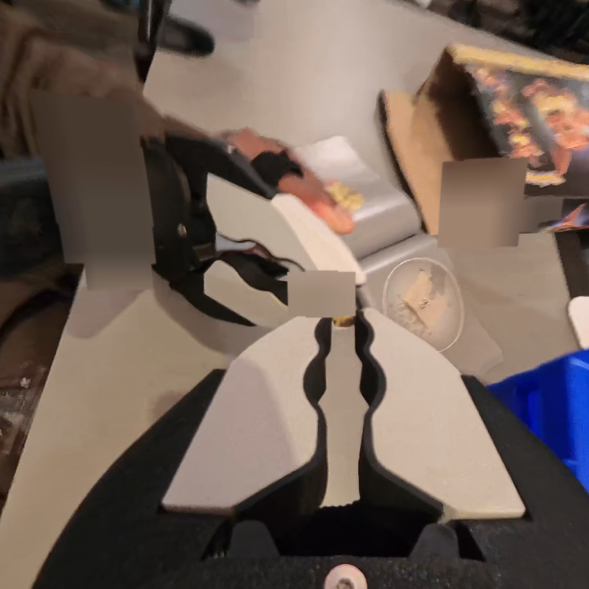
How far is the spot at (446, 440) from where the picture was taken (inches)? 2.7 in
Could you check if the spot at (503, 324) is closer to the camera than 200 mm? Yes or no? no
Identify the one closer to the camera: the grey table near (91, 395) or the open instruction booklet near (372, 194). the grey table
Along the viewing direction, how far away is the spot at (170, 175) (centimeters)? 20.7 cm
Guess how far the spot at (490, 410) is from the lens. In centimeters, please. 7.6 cm
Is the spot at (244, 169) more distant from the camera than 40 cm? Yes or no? no
